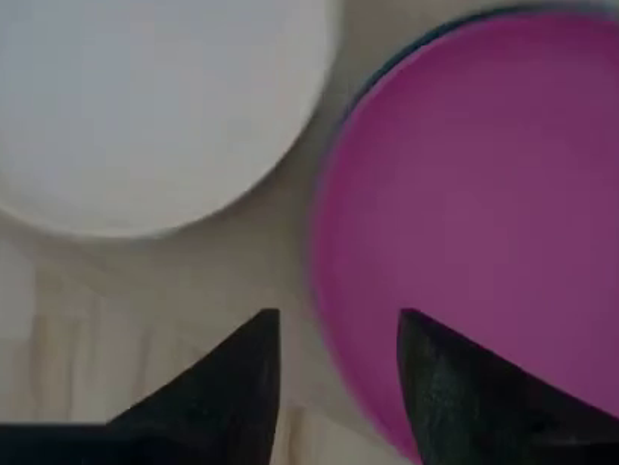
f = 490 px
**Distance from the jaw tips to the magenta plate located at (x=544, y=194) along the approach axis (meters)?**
Looks like 0.113 meters.

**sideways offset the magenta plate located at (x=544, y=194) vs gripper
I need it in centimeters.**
Probably 9.5 centimeters to the right.

